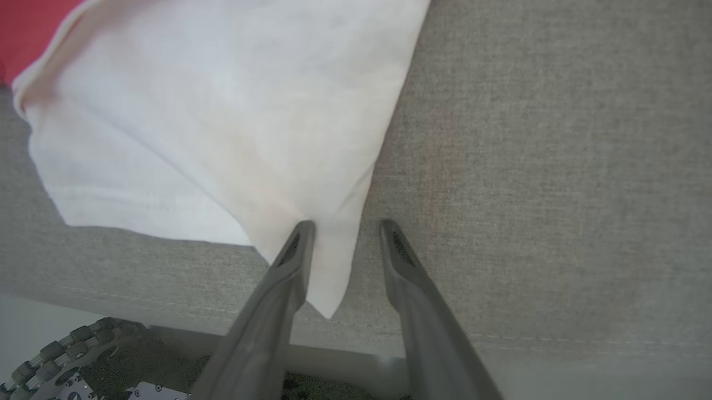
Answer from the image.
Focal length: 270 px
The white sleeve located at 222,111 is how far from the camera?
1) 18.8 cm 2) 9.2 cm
2
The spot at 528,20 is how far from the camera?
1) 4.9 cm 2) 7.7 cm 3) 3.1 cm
2
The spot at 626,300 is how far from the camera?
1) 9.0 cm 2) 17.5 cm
1
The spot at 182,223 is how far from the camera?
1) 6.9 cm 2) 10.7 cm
2
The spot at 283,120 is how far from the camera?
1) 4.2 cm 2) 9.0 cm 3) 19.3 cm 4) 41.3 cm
2
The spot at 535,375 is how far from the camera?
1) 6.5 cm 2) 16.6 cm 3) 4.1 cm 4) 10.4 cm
4
